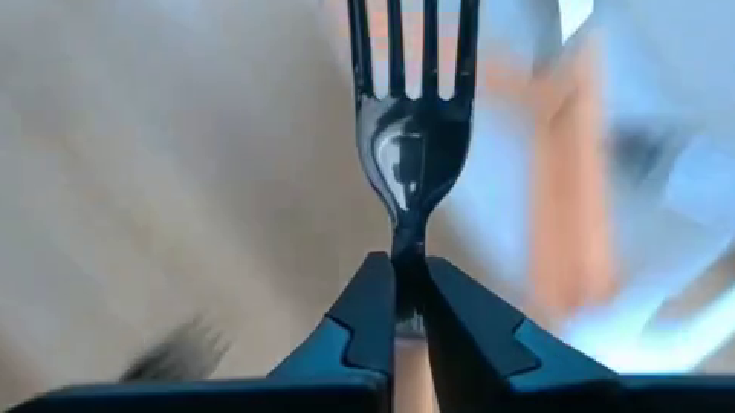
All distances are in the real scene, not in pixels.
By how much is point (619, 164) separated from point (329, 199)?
13.3 cm

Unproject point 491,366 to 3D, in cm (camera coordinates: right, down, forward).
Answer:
(1.5, 2.0, 6.2)

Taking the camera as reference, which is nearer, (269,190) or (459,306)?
(459,306)

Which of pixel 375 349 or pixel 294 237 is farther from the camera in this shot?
pixel 294 237

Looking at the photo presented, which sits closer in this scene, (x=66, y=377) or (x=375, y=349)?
(x=375, y=349)

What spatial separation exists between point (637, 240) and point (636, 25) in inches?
3.88

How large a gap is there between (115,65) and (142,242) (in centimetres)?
7.5

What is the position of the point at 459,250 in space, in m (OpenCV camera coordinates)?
(0.044, 0.021, 0.237)

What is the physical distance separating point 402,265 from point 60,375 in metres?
0.19

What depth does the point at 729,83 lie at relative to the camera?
21.2cm

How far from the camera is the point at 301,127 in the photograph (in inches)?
8.65

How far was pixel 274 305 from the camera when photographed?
8.88 inches

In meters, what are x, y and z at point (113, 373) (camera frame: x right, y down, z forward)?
(-0.110, 0.072, 0.217)

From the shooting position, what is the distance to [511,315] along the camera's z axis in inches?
2.96

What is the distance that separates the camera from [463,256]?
23.6 centimetres

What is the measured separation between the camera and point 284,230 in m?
0.22

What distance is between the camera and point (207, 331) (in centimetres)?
22.2

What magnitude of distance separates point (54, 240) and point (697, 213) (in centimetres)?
27.6

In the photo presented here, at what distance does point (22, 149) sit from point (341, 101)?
133 millimetres

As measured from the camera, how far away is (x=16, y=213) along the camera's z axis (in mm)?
204

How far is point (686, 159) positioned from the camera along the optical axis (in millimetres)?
220
